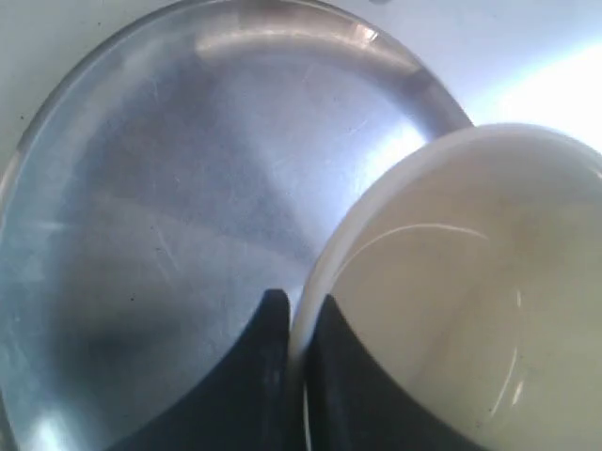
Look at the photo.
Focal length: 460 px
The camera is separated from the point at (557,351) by 16.3 cm.
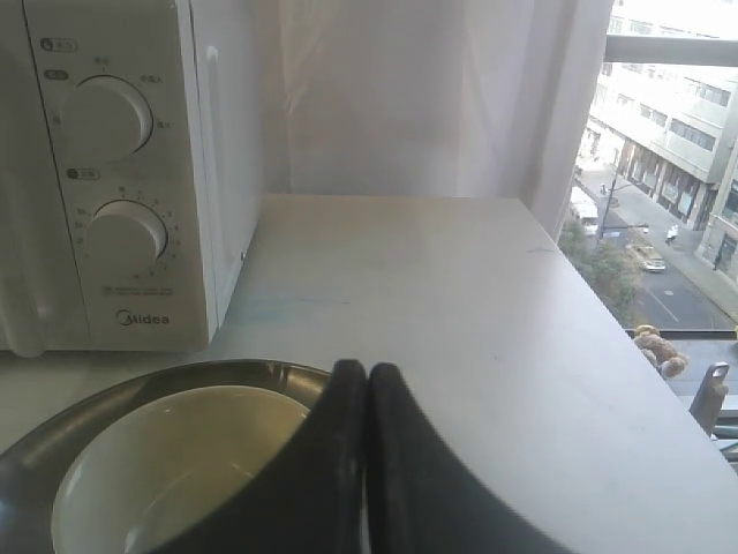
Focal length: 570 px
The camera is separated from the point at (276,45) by 75.5 cm.
